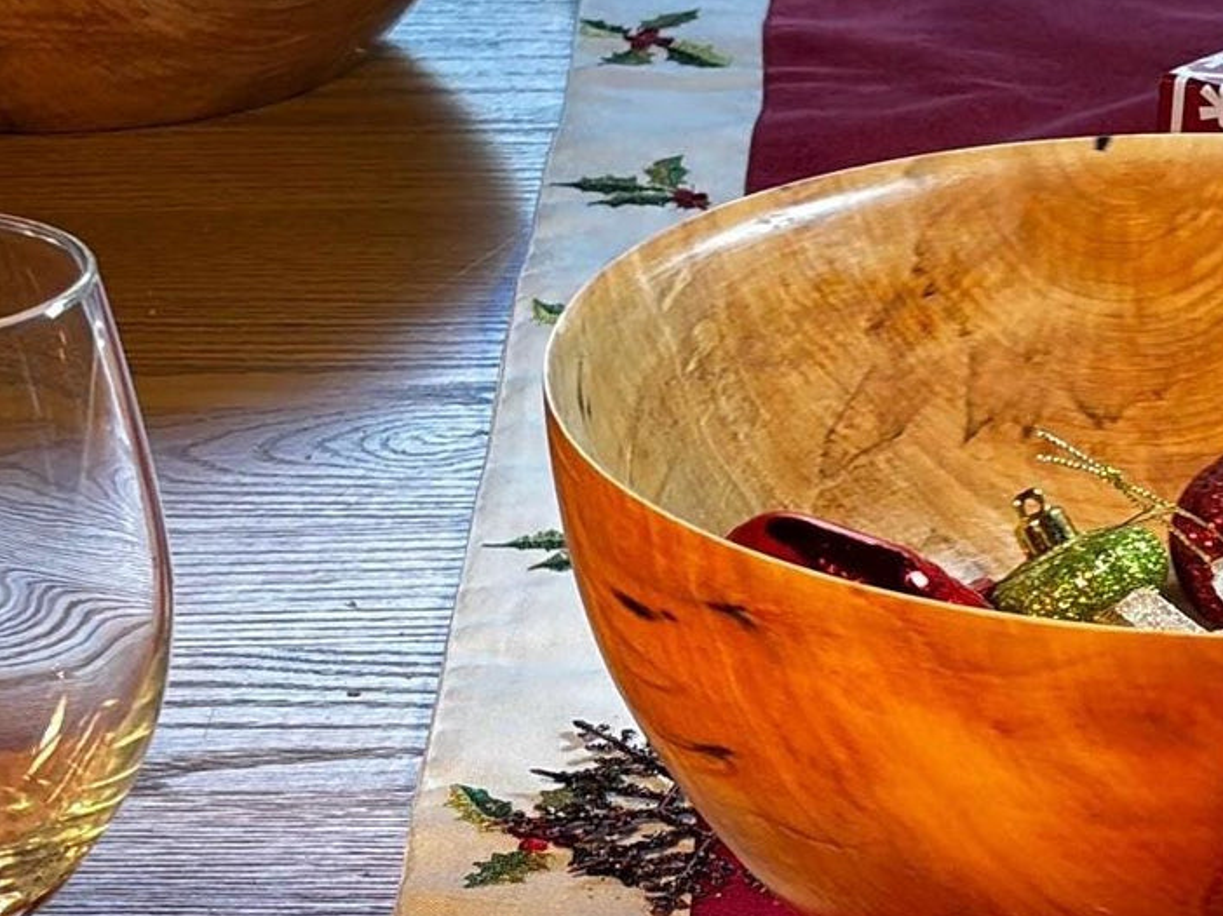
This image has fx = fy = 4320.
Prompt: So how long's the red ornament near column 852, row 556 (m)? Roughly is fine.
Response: 0.06

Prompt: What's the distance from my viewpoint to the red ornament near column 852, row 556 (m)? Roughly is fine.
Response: 0.96

